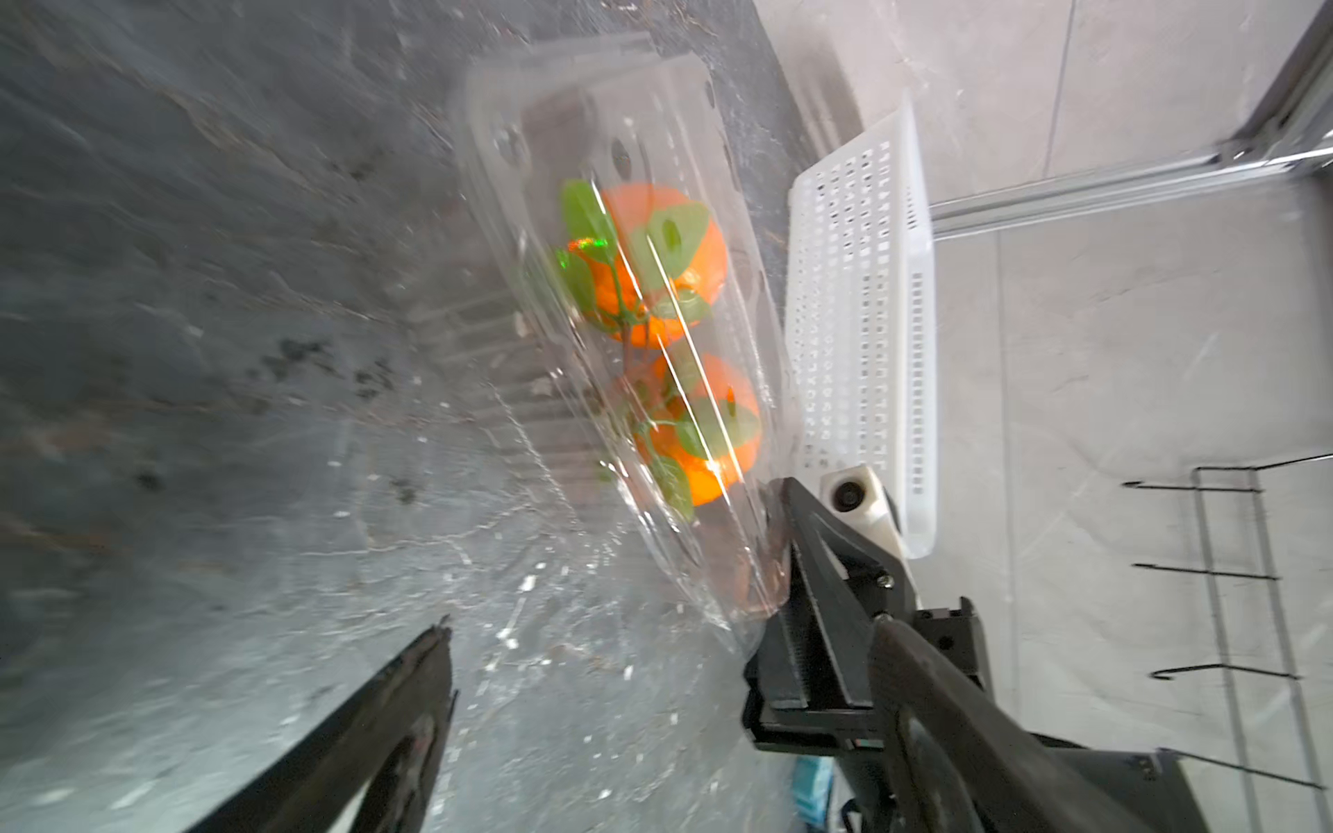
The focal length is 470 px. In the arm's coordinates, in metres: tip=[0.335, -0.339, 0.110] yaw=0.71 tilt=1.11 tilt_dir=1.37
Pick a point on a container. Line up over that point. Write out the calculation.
Container: at (648, 323)
Where the gripper would land: (411, 593)
Error right in the picture ≈ 0.038 m
Error up in the picture ≈ 0.079 m
Picture right, in the arm's axes = (cos(yaw), sin(yaw)) = (cos(0.71), sin(0.71)) = (0.758, 0.652)
Picture up, in the arm's axes = (-sin(yaw), cos(yaw)) = (-0.652, 0.758)
Move = error right × picture right + error up × picture up = 0.038 × (0.758, 0.652) + 0.079 × (-0.652, 0.758) = (-0.023, 0.085) m
Target = tip + move = (0.335, -0.339) + (-0.023, 0.085) = (0.312, -0.254) m
Distance to move = √((-0.023)² + 0.085²) = 0.088 m
Lined up before the move (within 0.02 m)? 0.088 ≥ 0.02, so no
